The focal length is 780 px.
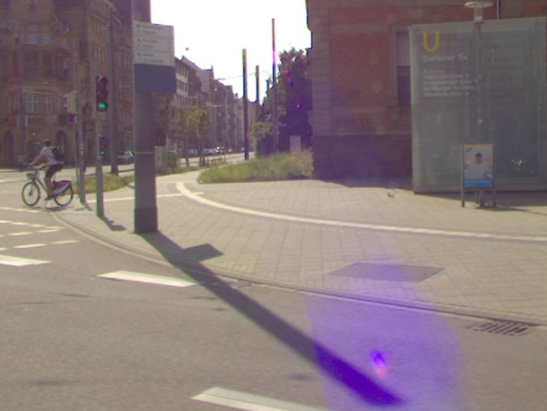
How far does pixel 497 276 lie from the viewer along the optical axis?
9.19m

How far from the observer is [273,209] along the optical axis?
1772cm

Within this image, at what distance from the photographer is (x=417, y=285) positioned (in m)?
8.91

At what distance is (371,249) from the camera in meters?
11.4

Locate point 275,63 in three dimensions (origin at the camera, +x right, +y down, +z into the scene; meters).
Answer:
(0.19, -12.81, 72.87)

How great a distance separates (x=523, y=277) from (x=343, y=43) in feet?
67.4

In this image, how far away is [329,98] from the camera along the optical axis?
28.7 m

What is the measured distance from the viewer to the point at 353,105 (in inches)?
1129

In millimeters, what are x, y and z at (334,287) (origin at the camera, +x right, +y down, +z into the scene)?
(724, 907, 9174)

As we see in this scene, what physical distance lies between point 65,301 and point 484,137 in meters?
13.6

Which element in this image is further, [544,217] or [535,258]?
[544,217]

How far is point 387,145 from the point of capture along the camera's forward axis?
2866 centimetres

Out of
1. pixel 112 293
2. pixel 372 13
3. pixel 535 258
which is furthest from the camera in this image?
pixel 372 13

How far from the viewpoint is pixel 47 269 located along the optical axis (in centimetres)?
1074

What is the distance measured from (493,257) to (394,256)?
135cm

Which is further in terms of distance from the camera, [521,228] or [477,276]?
[521,228]

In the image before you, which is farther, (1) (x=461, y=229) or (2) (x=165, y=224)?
(2) (x=165, y=224)

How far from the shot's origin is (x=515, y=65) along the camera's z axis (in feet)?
63.4

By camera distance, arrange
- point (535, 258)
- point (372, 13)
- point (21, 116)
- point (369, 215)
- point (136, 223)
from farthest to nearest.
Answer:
point (21, 116) > point (372, 13) > point (136, 223) > point (369, 215) > point (535, 258)

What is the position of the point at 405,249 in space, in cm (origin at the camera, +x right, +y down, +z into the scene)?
(192, 60, 1131)

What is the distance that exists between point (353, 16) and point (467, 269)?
2016cm

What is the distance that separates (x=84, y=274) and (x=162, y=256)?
1.83 meters

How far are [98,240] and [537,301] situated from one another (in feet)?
28.1
